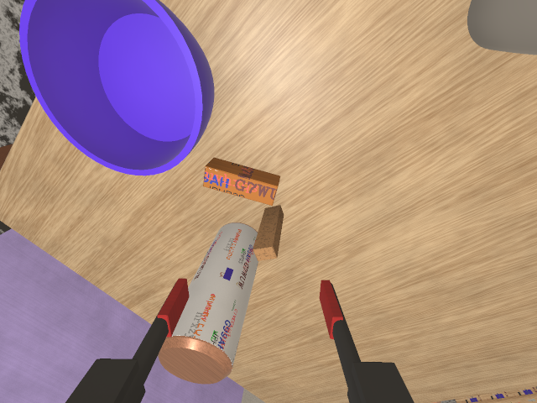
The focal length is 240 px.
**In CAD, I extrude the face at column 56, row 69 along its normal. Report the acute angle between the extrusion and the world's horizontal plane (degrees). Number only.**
9

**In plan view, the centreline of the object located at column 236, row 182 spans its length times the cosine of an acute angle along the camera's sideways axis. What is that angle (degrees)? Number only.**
13

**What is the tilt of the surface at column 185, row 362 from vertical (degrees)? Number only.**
90

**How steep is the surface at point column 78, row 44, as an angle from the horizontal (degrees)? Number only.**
77

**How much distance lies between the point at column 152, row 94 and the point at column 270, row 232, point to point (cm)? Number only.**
15.3

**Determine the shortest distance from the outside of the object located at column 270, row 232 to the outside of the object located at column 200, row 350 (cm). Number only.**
2.0

